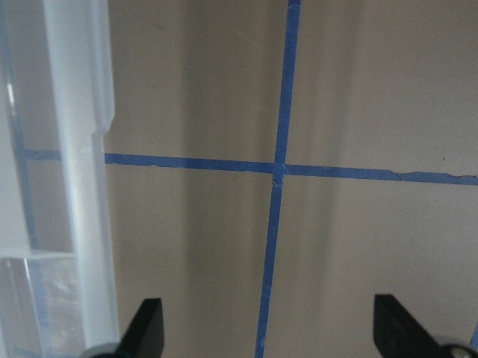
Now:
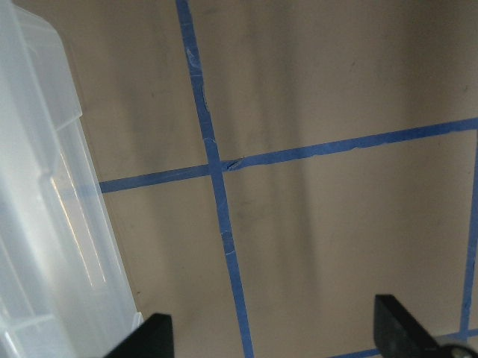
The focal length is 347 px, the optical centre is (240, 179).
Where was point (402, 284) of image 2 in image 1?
[197, 304]
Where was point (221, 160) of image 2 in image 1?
[25, 148]
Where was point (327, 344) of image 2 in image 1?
hidden
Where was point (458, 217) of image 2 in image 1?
[253, 253]
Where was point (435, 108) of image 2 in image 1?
[231, 145]
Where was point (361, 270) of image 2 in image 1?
[157, 281]
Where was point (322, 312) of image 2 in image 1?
[118, 313]
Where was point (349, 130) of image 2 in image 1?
[147, 148]
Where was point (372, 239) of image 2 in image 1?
[168, 255]
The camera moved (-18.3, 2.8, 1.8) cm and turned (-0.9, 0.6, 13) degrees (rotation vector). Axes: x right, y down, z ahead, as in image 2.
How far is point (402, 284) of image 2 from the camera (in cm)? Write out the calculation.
Match in image 1: (197, 304)
Lens distortion: small
Corrected for the turn = (197, 304) rotated by (0.9, -0.6, -13) degrees = (222, 305)
Parallax in x = 222 - 402 = -180 px
Pixels from centre = 222 - 240 = -18 px
Depth = (focal length * move right - pixels from centre * move ahead) / parallax = (347 * (-18.3) - (-18) * 1.8) / (-180) = (-6350.1 - (-32.4)) / (-180) = -6317.7 / (-180) = 35.1 cm
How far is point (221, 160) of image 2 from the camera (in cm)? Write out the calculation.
Match in image 1: (25, 148)
Lens distortion: small
Corrected for the turn = (25, 148) rotated by (0.9, -0.6, -13) degrees = (18, 192)
Parallax in x = 18 - 221 = -203 px
Pixels from centre = 18 - 240 = -222 px
Depth = (focal length * move right - pixels from centre * move ahead) / parallax = (347 * (-18.3) - (-222) * 1.8) / (-203) = (-6350.1 - (-399.6)) / (-203) = -5950.5 / (-203) = 29.3 cm
